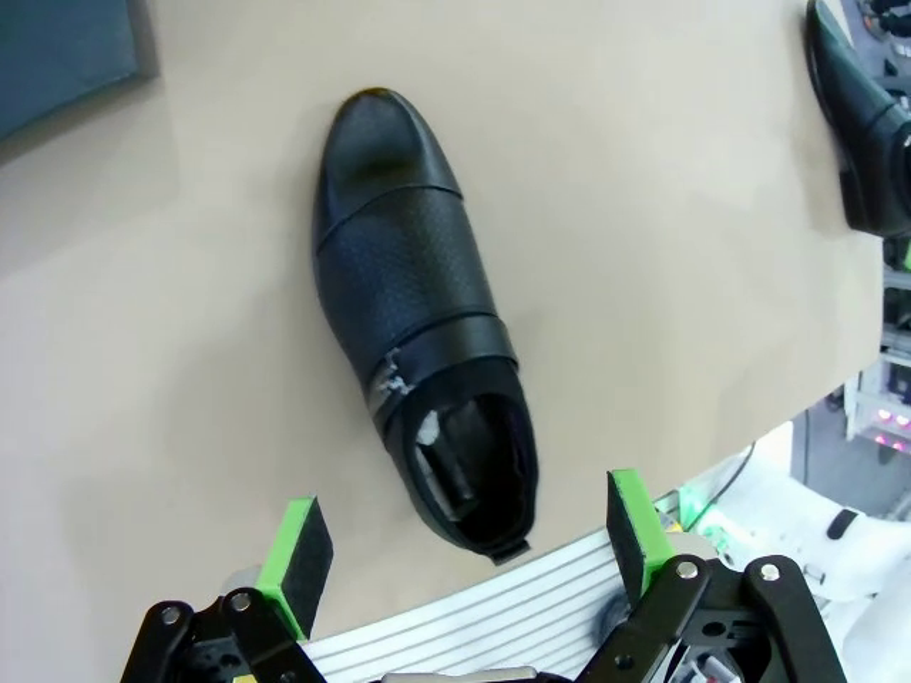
Can I get the width of the black shoe at <406, 299>? Reply in plain English.
Somewhere near 85 mm.
the depth at the black shoe at <406, 299>? Reply in plain English.
Maybe 257 mm.
